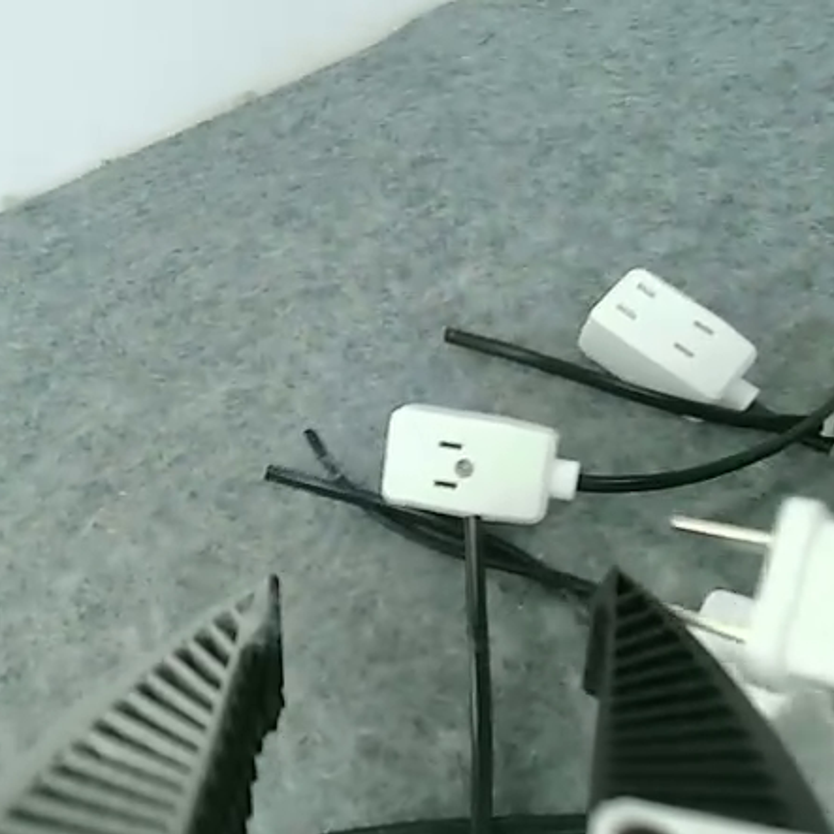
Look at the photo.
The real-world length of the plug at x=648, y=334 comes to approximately 0.06 metres.
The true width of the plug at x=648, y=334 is 0.03 metres.
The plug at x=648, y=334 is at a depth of 0.27 metres.
